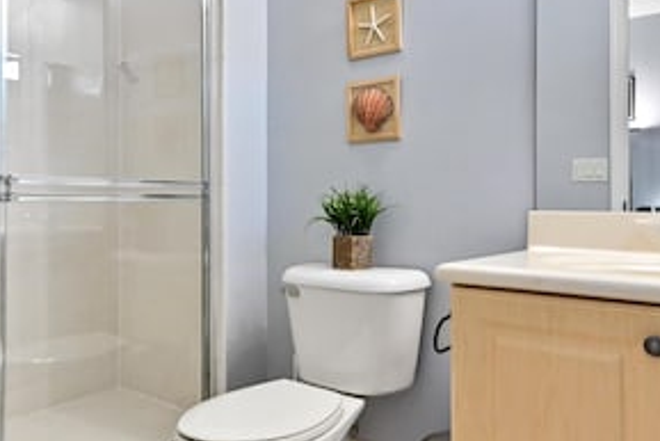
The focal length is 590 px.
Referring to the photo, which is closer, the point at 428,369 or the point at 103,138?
the point at 428,369

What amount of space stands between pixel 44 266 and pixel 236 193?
83cm

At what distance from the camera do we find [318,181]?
2.03m

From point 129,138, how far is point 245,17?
0.66m

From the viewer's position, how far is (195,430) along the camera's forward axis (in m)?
1.37

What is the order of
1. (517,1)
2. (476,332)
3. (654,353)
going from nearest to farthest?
(654,353), (476,332), (517,1)

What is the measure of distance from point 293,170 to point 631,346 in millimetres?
1373

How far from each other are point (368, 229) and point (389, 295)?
250mm

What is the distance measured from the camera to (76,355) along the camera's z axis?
237cm

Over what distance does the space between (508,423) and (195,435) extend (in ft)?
2.32

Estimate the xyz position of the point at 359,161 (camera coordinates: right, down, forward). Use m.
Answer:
(0.09, -0.20, 1.92)

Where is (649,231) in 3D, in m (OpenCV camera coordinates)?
(0.75, 0.02, 1.43)

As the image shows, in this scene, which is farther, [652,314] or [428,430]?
[428,430]

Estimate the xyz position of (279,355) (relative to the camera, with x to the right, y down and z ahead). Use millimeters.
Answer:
(-193, 494, 2176)

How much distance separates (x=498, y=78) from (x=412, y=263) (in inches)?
23.6

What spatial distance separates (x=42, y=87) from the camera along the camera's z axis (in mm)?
2188

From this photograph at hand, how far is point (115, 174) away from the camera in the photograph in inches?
85.7

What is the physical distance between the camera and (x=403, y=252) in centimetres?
184

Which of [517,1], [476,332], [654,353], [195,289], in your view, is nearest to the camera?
[654,353]

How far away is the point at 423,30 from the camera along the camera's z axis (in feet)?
5.82

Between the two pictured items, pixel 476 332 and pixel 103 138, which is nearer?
pixel 476 332

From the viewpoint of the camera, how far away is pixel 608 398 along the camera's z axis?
3.09ft

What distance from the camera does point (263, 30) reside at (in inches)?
85.0
